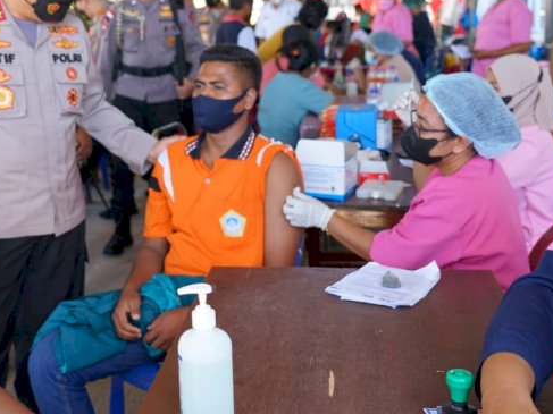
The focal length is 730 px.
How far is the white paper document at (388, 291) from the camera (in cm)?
188.3
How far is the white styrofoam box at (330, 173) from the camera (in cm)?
293.8
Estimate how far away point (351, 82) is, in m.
5.961
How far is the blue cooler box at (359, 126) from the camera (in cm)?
378.3
